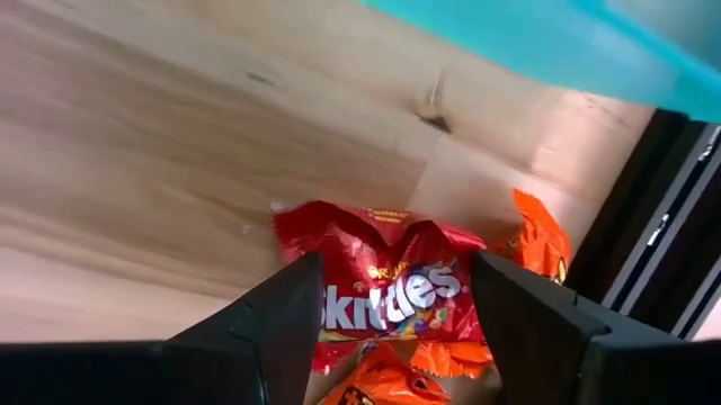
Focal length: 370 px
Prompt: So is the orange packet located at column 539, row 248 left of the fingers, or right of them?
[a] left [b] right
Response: b

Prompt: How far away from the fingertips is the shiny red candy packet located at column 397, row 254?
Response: 0.5 cm

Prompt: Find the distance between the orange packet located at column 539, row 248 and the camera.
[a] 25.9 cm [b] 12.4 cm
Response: b

